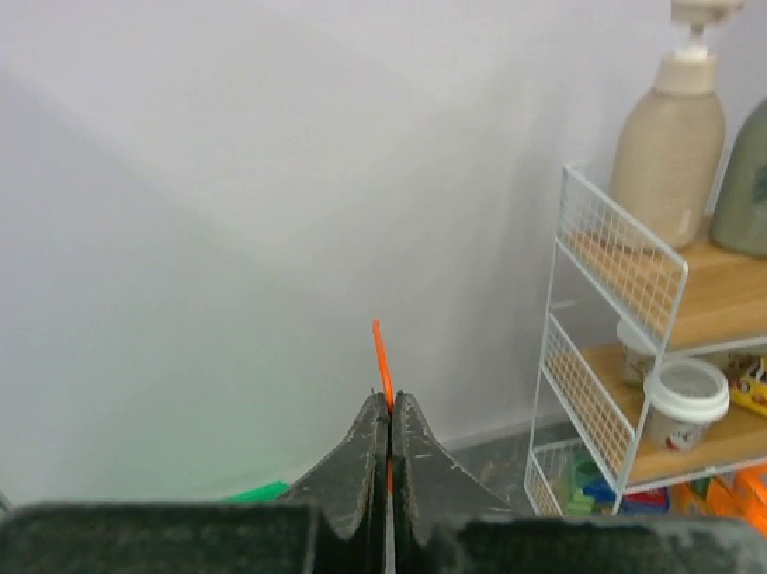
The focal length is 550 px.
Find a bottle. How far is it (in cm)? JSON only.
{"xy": [673, 134], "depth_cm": 44.8}
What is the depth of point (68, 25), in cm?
46.1
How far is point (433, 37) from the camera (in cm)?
54.2
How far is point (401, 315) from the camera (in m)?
0.73
